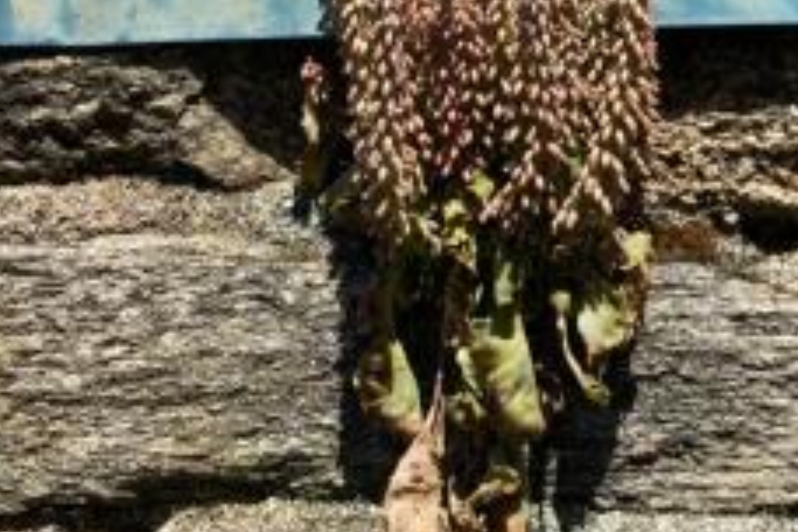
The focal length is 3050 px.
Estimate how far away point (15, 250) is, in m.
1.087
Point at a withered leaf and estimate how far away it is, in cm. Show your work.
Location: (509, 365)
Edges: (498, 274), (523, 439)
Size in pixels = sqrt((523 - 498)^2 + (439 - 274)^2) = 167 px
True size ≈ 5.6 cm
Depth = focal length * true size / size in pixels = 3050 * 5.6 / 167 = 102.3 cm
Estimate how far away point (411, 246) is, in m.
1.049
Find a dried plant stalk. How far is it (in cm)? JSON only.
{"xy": [484, 148], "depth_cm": 106.1}
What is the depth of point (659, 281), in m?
1.084
